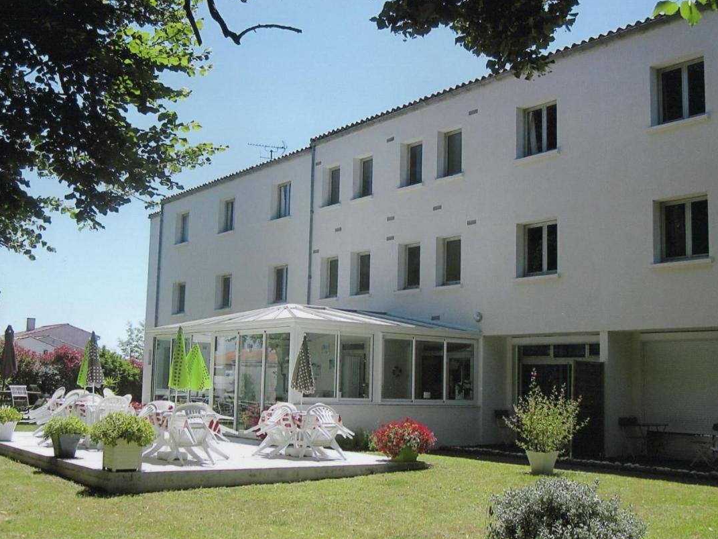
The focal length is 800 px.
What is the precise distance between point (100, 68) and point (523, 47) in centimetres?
371

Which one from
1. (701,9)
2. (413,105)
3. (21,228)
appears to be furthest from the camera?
(413,105)

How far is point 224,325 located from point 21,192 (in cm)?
1104

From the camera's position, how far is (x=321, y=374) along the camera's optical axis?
17432 millimetres

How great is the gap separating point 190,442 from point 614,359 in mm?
8902

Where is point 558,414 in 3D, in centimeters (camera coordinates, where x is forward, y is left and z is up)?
(1322, -330, -240)

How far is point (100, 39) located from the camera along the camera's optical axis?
7563mm

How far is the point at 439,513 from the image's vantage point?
9502 mm

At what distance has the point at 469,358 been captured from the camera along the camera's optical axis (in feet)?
62.3

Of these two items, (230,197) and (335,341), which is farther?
(230,197)

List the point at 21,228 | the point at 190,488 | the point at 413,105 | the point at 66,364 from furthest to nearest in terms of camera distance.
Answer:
the point at 66,364, the point at 413,105, the point at 190,488, the point at 21,228

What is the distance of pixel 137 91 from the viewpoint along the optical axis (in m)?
7.48

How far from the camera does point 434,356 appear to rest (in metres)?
18.7

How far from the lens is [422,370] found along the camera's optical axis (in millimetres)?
18687

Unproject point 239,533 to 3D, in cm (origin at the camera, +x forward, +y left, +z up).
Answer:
(804, 120, -265)

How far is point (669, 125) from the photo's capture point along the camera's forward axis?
15.4 metres

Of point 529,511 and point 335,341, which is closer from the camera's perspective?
point 529,511

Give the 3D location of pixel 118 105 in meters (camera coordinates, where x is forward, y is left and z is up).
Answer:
(7.54, 2.24, 1.52)

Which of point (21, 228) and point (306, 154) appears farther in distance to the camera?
point (306, 154)

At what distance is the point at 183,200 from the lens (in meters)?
30.4

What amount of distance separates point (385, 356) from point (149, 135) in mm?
11312

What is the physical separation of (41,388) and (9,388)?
389 inches

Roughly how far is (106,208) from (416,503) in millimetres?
5372
